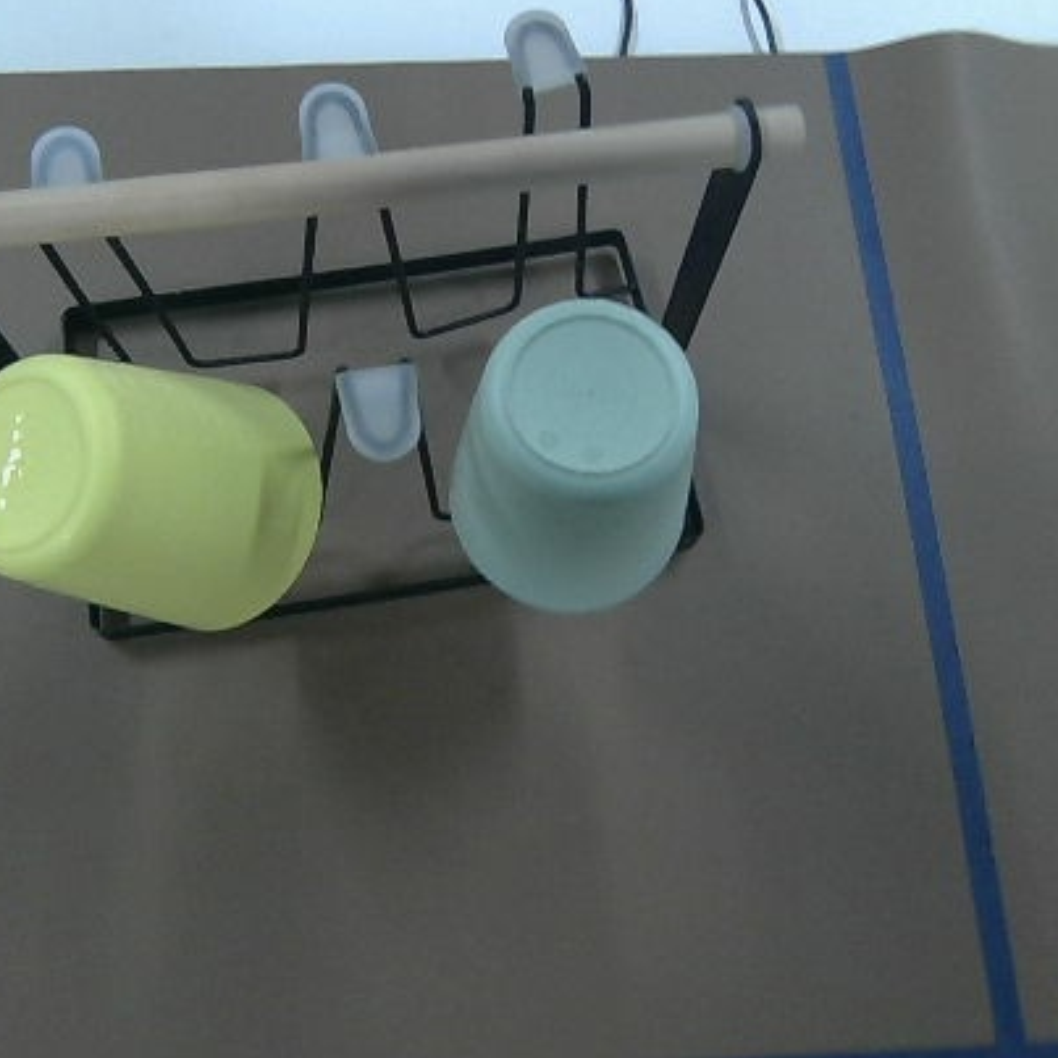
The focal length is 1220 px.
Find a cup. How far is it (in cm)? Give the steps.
Position in the image: (150, 494)
Opposite edges: (106, 606), (161, 370)
Size in the image = √((161 − 106)² + (606 − 370)²) = 242 px
True size ≈ 6.4 cm
Depth = focal length × true size ÷ size in the image = 1220 × 6.4 ÷ 242 = 32.3 cm
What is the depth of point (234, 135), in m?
0.525
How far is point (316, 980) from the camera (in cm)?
40.9
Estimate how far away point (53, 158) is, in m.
0.336
